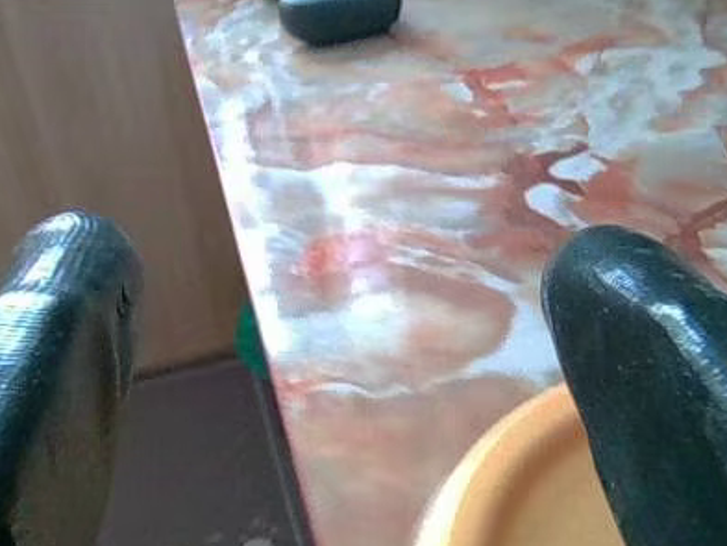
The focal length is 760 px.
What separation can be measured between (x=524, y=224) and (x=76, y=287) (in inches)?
10.77

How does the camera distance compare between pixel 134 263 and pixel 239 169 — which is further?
pixel 239 169

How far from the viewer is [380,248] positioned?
323 mm

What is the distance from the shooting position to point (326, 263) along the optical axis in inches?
12.45

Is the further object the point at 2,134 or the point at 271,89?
the point at 2,134

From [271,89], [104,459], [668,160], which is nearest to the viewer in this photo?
[104,459]

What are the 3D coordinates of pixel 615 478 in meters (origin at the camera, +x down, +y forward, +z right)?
(0.023, 0.088, 0.029)

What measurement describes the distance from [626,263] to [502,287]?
20.7 centimetres

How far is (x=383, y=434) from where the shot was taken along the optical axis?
0.785 feet

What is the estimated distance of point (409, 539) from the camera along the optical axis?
0.684ft

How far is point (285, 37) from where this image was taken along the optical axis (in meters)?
0.574

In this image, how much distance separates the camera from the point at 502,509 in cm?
15.4

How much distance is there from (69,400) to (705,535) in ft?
0.198

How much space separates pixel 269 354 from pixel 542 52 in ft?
1.076

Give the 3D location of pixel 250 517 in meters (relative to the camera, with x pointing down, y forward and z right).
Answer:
(0.345, 1.053, -0.161)

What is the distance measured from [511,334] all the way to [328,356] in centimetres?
6.7

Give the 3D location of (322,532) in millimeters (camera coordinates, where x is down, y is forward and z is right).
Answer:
(73, 212, -12)

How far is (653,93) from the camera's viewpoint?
0.434 m

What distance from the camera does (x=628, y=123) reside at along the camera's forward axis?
15.91 inches

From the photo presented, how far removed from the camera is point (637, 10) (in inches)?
21.93

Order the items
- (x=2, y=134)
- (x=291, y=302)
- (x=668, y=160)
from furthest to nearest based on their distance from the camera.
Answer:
(x=2, y=134) > (x=668, y=160) > (x=291, y=302)

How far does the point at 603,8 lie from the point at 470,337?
0.393m

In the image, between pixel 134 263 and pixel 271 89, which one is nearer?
pixel 134 263
